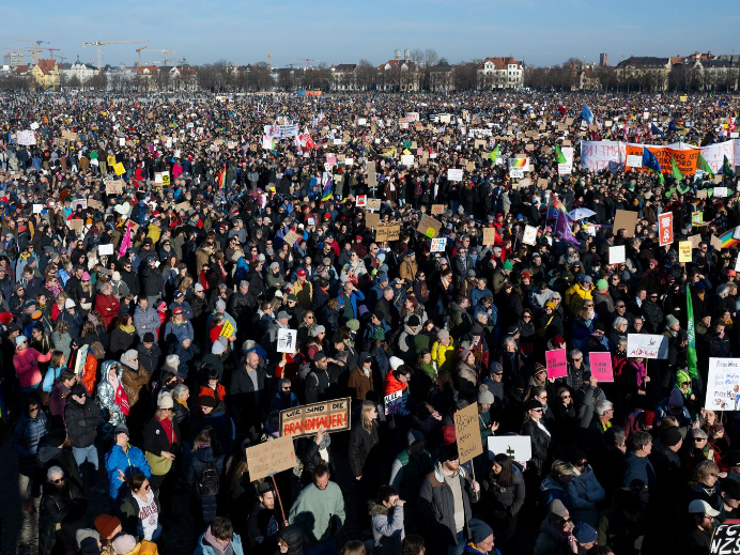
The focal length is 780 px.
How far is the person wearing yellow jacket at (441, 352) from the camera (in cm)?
717.2
